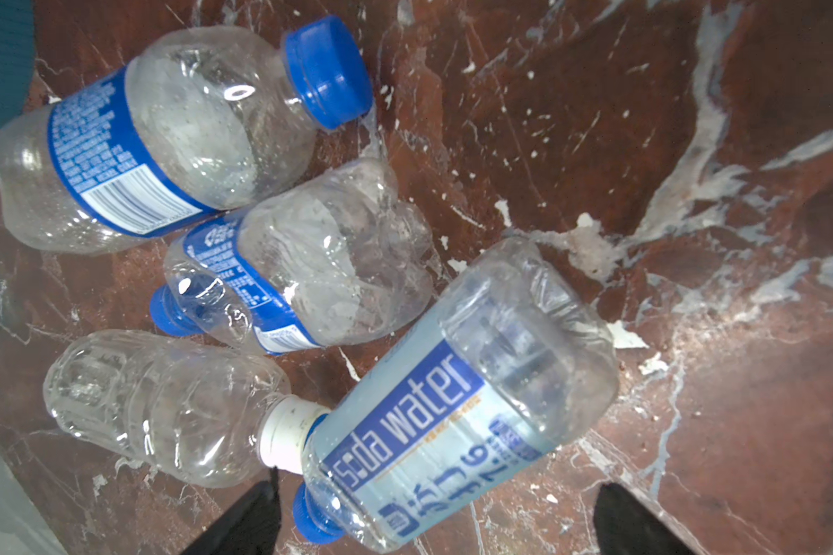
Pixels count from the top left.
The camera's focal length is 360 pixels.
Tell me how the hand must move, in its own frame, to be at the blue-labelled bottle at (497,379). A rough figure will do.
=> Right by 2 centimeters, up by 3 centimeters, forward by 1 centimeter
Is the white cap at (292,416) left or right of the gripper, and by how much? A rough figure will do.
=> Left by 6 centimeters
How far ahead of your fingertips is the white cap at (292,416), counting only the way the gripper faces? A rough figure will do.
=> ~6 centimeters
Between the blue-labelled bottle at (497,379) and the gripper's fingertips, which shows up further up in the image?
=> The blue-labelled bottle at (497,379)
